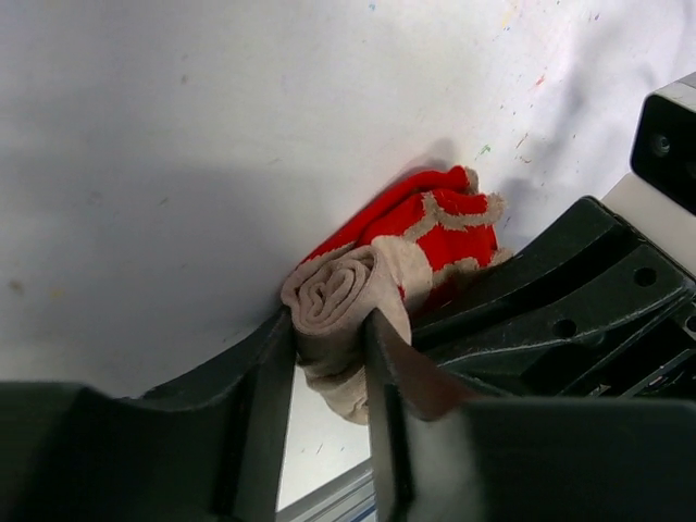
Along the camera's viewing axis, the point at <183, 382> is 3 in out.
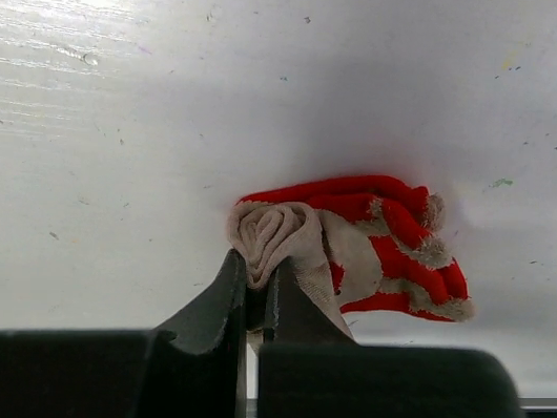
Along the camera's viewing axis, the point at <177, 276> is 7 in out.
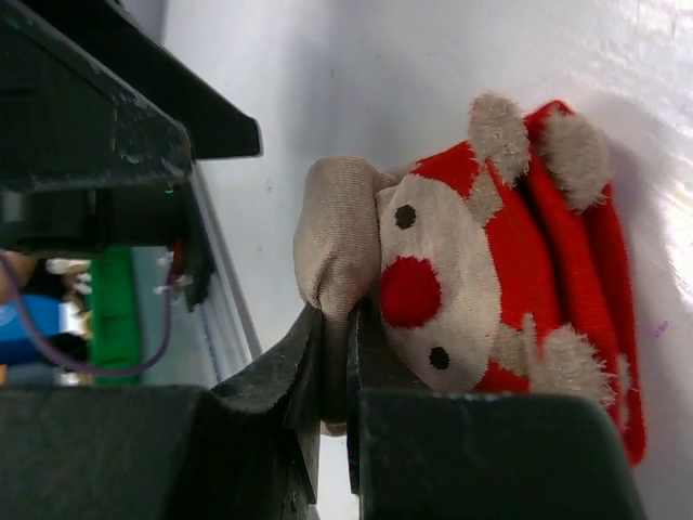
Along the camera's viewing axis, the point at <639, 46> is 3 in out.
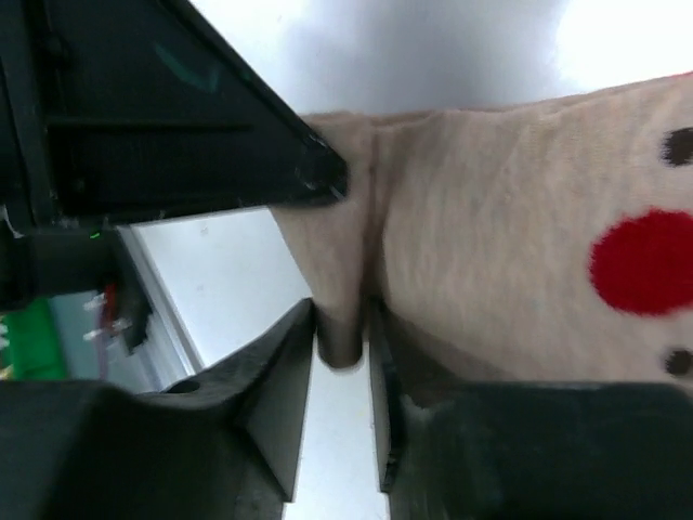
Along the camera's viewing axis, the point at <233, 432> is 2 in out.
